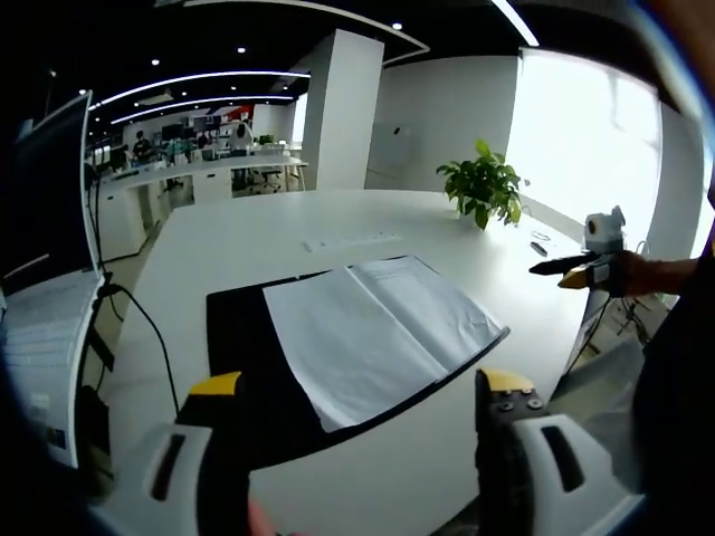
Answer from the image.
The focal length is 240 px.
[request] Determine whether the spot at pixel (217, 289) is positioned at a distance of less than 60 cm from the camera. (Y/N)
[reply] Y
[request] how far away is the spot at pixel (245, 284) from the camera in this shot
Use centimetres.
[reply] around 42.1 cm
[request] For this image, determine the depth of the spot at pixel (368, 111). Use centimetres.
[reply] around 258.2 cm
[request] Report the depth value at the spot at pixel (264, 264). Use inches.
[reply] around 19.4 in
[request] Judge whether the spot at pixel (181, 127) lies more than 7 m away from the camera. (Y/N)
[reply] N
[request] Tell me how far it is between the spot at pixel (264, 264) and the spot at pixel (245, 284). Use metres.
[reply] around 0.082 m
